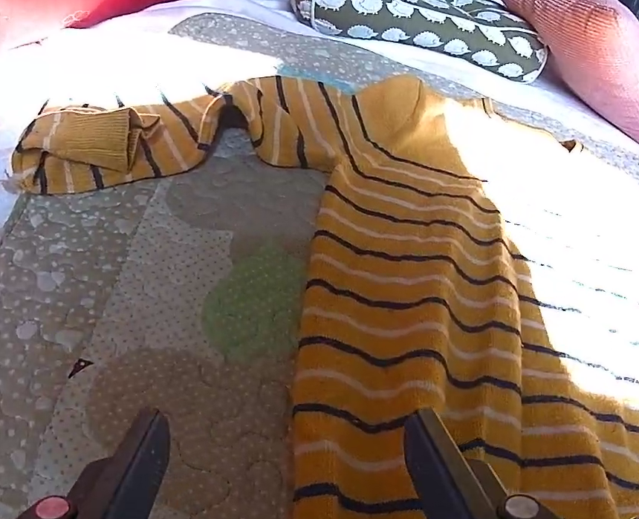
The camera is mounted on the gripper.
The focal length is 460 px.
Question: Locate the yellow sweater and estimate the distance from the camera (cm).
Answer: (447, 332), 24.4 cm

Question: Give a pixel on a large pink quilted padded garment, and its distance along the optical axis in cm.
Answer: not in frame

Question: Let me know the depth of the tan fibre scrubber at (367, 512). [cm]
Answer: no tan fibre scrubber visible

